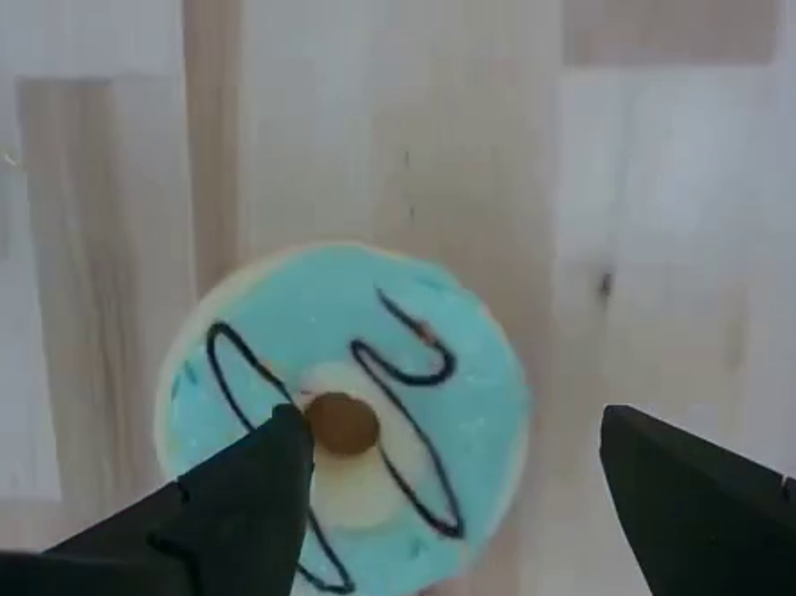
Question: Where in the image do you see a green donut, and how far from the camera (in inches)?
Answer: column 344, row 440, 4.8 in

